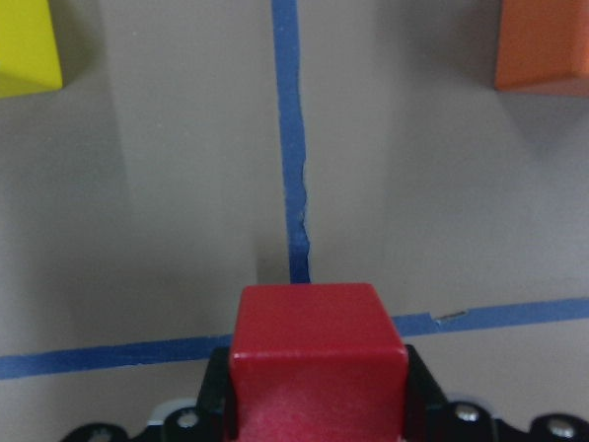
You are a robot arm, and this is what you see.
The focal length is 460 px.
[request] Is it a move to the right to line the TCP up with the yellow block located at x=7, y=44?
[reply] No
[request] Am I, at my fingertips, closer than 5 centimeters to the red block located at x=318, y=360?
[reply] Yes
